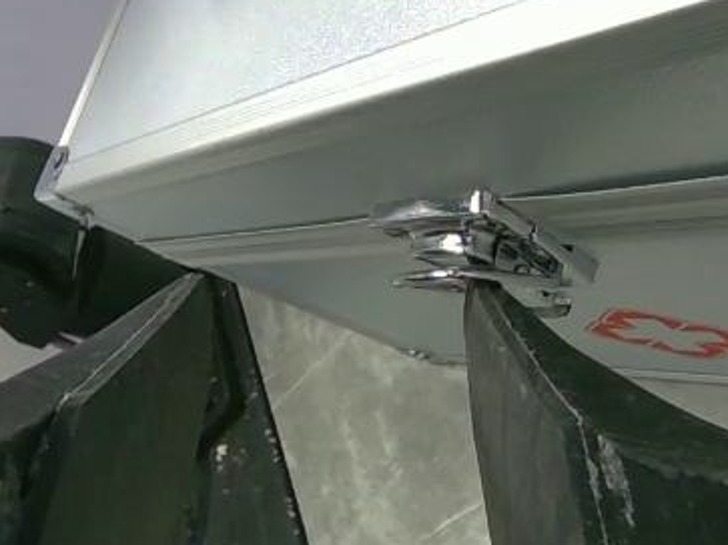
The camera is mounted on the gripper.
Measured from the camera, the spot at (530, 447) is 92 millimeters away.
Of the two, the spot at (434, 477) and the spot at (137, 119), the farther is the spot at (434, 477).
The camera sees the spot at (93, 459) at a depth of 87 millimeters.
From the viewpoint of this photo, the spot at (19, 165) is 379 millimeters away.
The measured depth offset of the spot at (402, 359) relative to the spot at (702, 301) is 165 millimeters.
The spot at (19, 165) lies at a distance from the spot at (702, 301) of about 328 millimeters.
